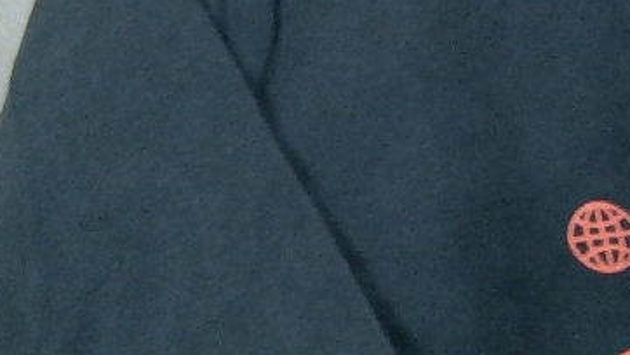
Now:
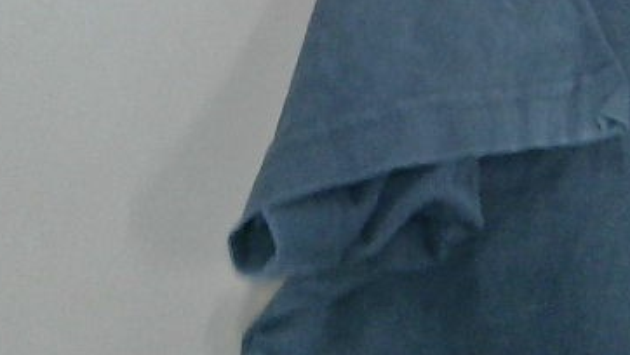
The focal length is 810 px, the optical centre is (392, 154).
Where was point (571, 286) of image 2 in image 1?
out of view
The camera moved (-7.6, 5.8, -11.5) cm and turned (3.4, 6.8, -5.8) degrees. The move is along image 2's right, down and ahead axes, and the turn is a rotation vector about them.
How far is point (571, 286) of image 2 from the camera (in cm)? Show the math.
In image 1: out of view, so can't triangulate
Estimated depth ≈ 26.3 cm
